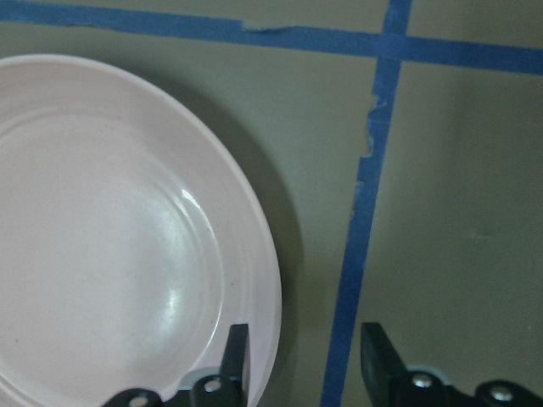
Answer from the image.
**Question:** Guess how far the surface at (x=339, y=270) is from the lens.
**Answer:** Approximately 18.0 cm.

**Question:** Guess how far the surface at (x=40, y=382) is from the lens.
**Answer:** Approximately 20.4 cm.

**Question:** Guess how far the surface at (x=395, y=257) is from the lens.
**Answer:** Approximately 17.5 cm.

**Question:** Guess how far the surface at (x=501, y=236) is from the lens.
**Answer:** Approximately 16.8 cm.

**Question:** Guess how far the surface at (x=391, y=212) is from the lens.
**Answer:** Approximately 17.3 cm.

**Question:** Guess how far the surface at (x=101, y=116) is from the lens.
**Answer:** Approximately 18.2 cm.

